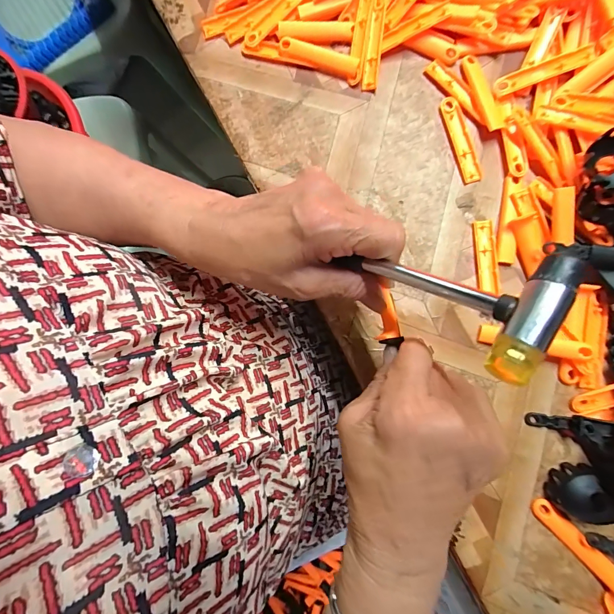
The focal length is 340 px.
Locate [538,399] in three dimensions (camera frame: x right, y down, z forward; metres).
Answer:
(0.179, 0.072, 0.261)

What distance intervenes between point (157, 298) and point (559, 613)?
36.5 centimetres

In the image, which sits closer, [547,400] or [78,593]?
[78,593]

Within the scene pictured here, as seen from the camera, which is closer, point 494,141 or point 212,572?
point 212,572

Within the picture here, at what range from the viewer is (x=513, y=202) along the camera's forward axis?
27.1 cm

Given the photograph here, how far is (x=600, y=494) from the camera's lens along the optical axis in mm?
230

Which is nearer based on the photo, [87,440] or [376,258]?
[87,440]

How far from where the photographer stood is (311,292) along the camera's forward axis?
0.206 meters

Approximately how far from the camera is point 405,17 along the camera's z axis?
0.289 metres

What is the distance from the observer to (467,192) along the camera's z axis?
28.2 cm

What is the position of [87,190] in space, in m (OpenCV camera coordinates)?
(-0.155, -0.083, 0.238)

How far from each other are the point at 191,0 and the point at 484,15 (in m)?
0.273

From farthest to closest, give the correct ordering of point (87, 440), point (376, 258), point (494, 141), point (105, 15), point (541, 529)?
point (105, 15) → point (494, 141) → point (541, 529) → point (376, 258) → point (87, 440)

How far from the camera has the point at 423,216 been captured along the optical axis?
285mm

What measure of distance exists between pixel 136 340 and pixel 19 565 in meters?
0.101

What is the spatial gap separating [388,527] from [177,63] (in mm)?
985

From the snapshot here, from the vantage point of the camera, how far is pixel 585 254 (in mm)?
245

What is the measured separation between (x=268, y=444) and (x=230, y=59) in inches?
13.66

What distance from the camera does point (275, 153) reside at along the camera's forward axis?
308 mm

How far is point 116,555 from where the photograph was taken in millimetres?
140

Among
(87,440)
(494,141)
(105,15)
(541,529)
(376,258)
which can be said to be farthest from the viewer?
(105,15)

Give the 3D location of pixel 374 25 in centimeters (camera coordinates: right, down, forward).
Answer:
(5.9, -24.6, 29.3)

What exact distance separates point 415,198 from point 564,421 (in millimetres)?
208
